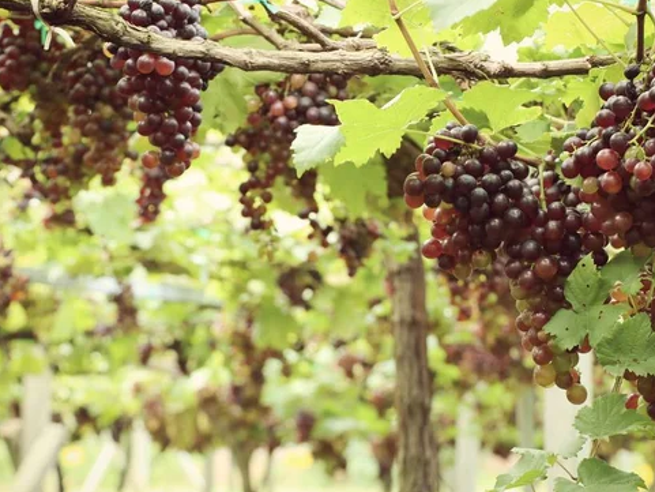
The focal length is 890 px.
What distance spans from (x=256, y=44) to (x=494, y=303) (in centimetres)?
215

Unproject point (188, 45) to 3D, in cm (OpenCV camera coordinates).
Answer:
(-21, -31, 139)

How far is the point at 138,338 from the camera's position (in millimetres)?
6587

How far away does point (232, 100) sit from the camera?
1.91 m

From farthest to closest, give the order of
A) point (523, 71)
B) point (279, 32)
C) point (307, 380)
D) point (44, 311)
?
point (307, 380) > point (44, 311) > point (279, 32) > point (523, 71)

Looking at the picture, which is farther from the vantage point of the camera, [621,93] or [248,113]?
[248,113]

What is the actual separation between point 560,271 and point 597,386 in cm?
591

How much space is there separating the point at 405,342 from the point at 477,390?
15.8 feet

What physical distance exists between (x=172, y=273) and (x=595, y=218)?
329cm

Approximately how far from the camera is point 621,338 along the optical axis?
45.4 inches

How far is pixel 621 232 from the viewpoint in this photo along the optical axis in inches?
44.1

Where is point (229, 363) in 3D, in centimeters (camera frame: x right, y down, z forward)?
(-73, 87, 668)

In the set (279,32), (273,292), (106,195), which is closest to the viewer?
(279,32)

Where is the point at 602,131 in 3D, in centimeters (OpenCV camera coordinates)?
(35, -14, 113)

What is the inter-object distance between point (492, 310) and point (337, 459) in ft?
19.4

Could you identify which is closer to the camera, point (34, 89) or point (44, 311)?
point (34, 89)

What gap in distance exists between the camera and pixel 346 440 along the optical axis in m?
9.39

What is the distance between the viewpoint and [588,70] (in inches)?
53.6

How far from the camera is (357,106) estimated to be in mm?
1180

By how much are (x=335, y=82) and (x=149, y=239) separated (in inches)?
99.4

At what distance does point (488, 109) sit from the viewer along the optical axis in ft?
4.23

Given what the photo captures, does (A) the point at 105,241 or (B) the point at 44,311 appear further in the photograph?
(B) the point at 44,311

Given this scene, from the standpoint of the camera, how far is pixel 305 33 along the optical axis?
154 cm
